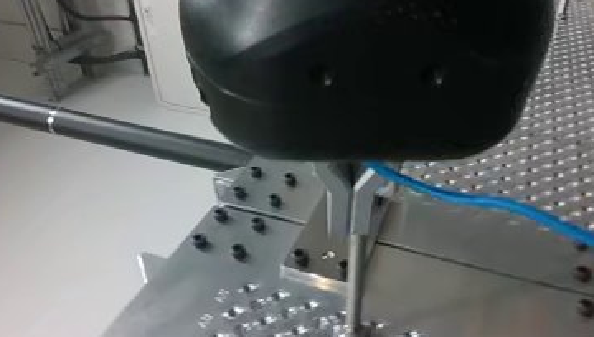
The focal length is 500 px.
<question>How far is the slim post seen at [355, 286] to pixel [381, 205], in inches? Use a full sentence.</question>
<answer>The slim post seen at [355, 286] and pixel [381, 205] sit about 5.0 inches from each other.</answer>
<question>Taking depth into account, what's the distance between pixel [581, 280] and pixel [474, 179], in inches? Use a full sentence.</question>
<answer>distance from pixel [581, 280] to pixel [474, 179] is roughly 4.6 inches</answer>
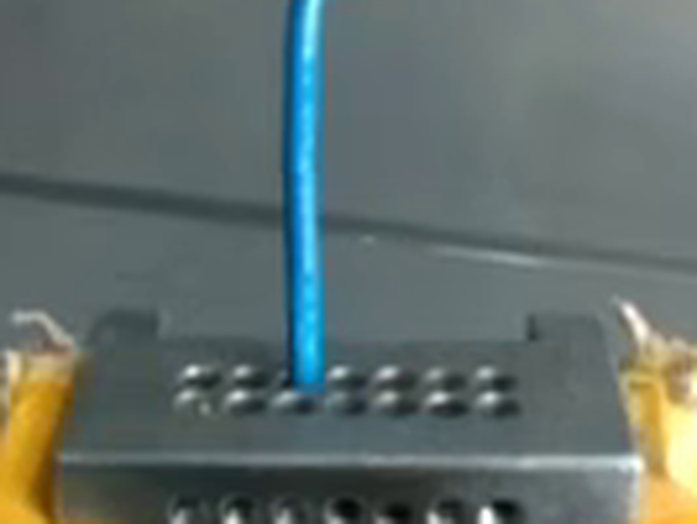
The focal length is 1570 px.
<question>How far is the grey connector seen at [338, 484] to pixel [128, 159], in inches? Use a full sentence.</question>
<answer>The grey connector seen at [338, 484] and pixel [128, 159] sit about 7.9 inches from each other.</answer>
<question>Taking depth into account, what's the distance between pixel [432, 243] and pixel [500, 259], in inches? Use a full sentence.</question>
<answer>distance from pixel [432, 243] to pixel [500, 259] is roughly 0.5 inches</answer>
